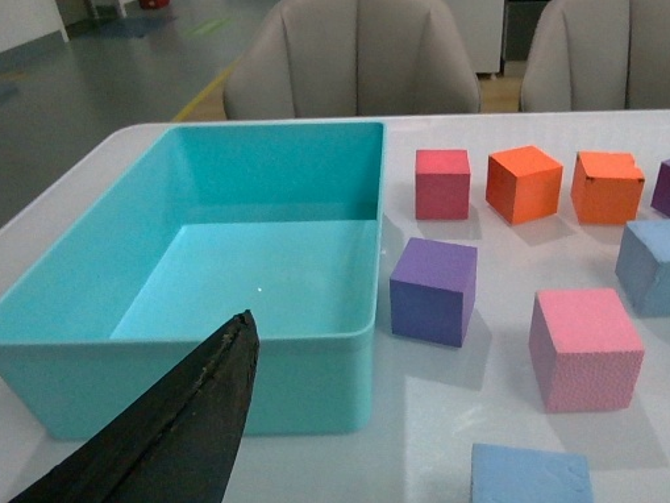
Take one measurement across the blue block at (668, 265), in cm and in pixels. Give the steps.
True size ≈ 8.2 cm
Opposite edges: (668, 220), (668, 315)
Size in the image = 315 - 220 = 95 px
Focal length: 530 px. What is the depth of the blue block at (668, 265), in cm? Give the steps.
Distance from the camera = focal length × true size / size in the image = 530 × 8.2 / 95 = 45.7 cm
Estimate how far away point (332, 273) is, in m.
0.508
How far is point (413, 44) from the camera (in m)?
1.015
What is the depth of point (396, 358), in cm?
41.6
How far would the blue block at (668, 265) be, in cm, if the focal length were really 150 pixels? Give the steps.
Distance from the camera = focal length × true size / size in the image = 150 × 8.2 / 95 = 12.9 cm
